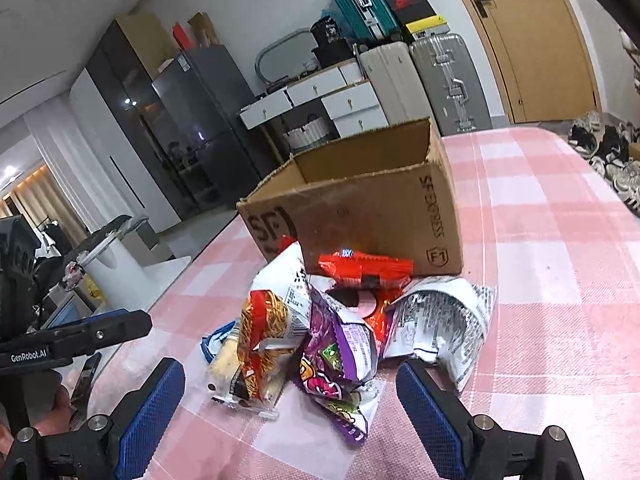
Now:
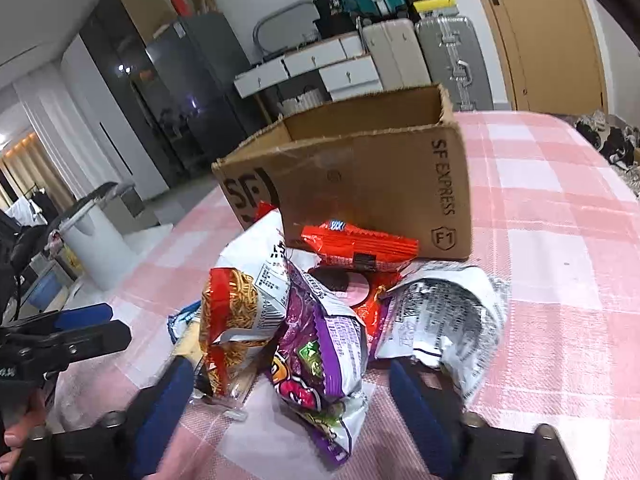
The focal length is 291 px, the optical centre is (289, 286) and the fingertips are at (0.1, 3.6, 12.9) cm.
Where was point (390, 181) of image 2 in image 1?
[388, 213]
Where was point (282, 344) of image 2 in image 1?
[307, 351]
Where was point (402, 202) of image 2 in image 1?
[399, 229]
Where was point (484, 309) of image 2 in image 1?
[468, 310]
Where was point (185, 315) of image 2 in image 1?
[219, 335]
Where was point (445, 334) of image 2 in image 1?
[440, 335]
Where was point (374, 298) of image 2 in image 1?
[381, 310]
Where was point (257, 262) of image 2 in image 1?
[284, 286]
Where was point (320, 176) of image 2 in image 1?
[331, 212]
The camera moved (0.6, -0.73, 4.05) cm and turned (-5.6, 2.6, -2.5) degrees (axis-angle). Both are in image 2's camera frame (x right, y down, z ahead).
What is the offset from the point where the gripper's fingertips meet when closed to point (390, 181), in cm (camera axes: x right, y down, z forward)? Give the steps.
Same point in image 1: (388, 213)
Lens distortion: too large to triangulate
Estimated depth: about 17.6 cm
Right of the camera: about 6.7 cm
Down from the camera: about -7.0 cm
Offset = (right, down, depth) - fingertips = (6.7, -7.0, 17.6) - (0.1, 3.6, 12.9) = (6.6, -10.6, 4.7) cm
Between the fingers? no
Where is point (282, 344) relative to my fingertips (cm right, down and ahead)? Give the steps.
Same point in image 1: (307, 351)
Lens distortion: small
With the camera's turn undone = (307, 351) rotated by (5.6, -2.6, 2.5) degrees = (291, 322)
Disparity in y = 322 - 344 = -22 px
Pixels from centre = 322 - 286 = 36 px
Depth = (focal length * move down - pixels from centre * move ahead) / disparity = (291 * (-0.73) - 36 * 4.05) / (-22) = (-212.43 - 145.8) / (-22) = -358.23 / (-22) = 16.3 cm
Right of the camera = (x - centre x) * depth / focal length = (282 - 289) * 16.3 / 291 = -0.4 cm
Down from the camera = (y - centre y) * depth / focal length = (344 - 286) * 16.3 / 291 = 3.2 cm
Offset = (right, down, depth) - fingertips = (-0.4, 3.2, 16.3) - (0.1, 3.6, 12.9) = (-0.5, -0.4, 3.4) cm
Between the fingers? no
